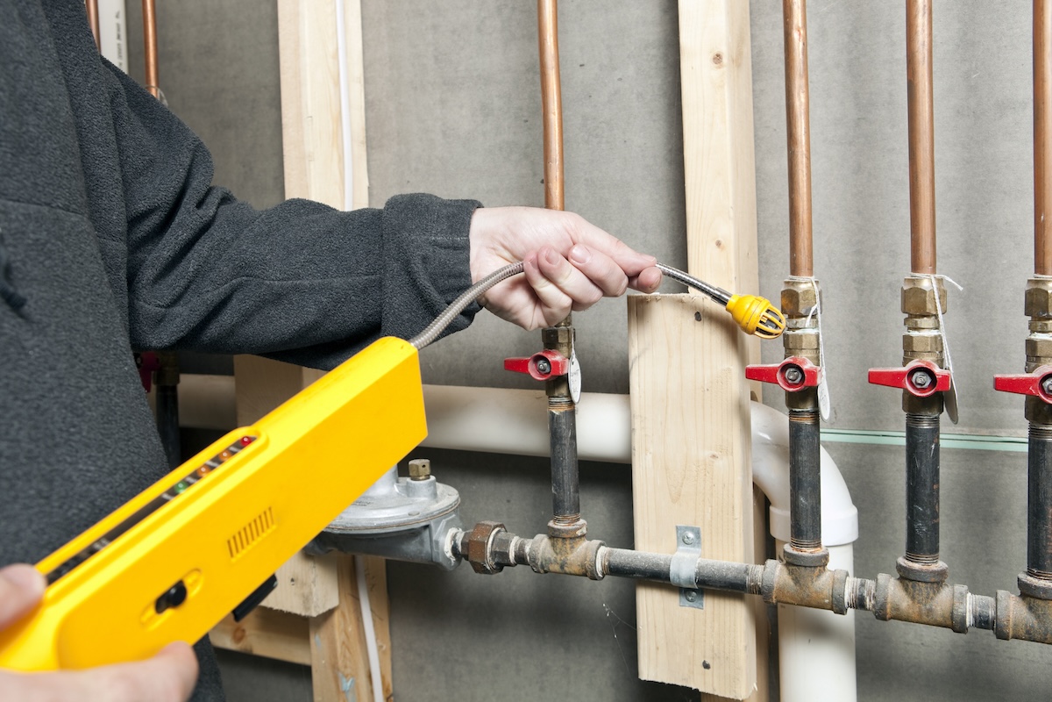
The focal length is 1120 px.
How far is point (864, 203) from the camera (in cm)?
110.7
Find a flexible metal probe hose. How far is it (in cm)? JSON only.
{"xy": [737, 305], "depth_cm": 97.1}
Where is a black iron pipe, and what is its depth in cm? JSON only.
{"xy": [663, 570], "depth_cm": 105.2}
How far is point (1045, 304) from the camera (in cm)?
92.6
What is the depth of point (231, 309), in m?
0.980
